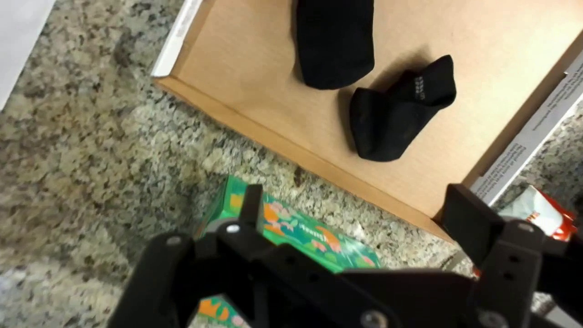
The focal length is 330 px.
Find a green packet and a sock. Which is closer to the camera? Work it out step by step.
Green packet: pixel (339, 252), depth: about 38.7 cm
Sock: pixel (333, 21), depth: about 33.0 cm
Depths: 33.0 < 38.7
Answer: sock
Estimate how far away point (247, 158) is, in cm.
39.7
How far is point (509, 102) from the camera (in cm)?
40.1
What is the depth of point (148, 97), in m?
0.359
